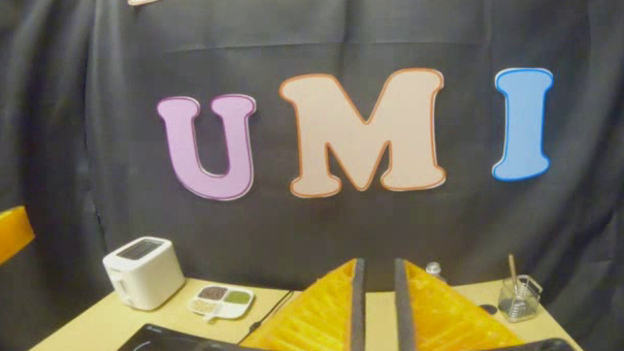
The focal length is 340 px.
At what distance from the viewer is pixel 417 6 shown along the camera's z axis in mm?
691

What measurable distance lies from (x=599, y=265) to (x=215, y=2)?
1.500 meters

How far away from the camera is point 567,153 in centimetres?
71.7

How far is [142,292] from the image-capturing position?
2.403 ft

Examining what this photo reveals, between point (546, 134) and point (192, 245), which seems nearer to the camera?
point (546, 134)

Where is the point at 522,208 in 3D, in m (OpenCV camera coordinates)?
(0.569, 0.124, 0.778)

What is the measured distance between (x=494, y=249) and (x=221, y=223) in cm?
76.1

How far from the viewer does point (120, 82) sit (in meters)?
0.813

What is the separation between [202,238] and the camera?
2.957 feet

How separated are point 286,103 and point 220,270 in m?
0.575

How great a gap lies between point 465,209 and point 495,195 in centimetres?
9.3

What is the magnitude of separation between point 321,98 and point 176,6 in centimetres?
51.4

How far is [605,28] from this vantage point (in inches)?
23.45

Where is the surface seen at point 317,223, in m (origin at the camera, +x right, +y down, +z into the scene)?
(0.011, 0.146, 0.880)

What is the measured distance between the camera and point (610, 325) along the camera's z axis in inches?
26.69

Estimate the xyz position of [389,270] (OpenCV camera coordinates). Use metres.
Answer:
(0.203, 0.308, 0.876)

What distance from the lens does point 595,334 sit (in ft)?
2.391

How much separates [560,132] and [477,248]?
1.442ft

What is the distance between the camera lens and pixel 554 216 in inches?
29.49
